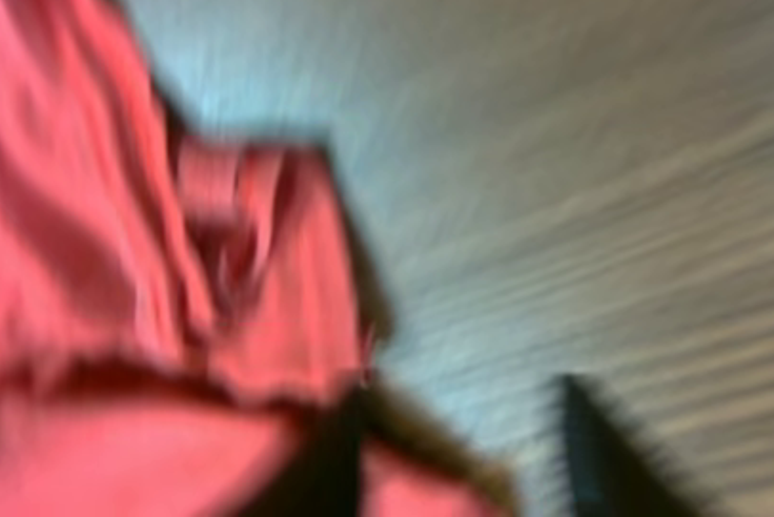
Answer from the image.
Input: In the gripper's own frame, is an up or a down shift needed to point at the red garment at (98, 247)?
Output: down
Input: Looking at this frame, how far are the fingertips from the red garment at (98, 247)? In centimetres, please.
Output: 18.7
